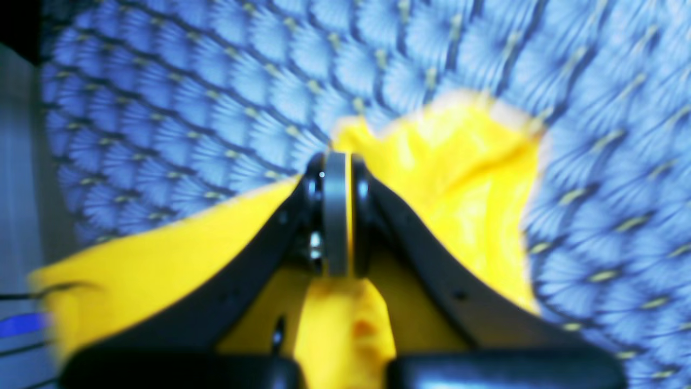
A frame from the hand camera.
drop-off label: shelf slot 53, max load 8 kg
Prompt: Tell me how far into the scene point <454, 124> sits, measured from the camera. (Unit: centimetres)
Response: 14.5

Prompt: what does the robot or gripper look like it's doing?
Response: It seems to be handling a piece of yellow cloth, maybe to pick it up or fold it.

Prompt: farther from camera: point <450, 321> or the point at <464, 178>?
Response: point at <464, 178>

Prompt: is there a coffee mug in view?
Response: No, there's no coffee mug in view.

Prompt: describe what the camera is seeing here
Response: A dark gripper is over a bright yellow piece of fabric lying on a blue surface with a repeating fan-like pattern.

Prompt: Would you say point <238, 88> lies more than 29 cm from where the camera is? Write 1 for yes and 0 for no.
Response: 0

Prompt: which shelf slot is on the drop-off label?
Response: slot 53

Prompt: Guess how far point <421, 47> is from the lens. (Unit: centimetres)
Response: 14.9

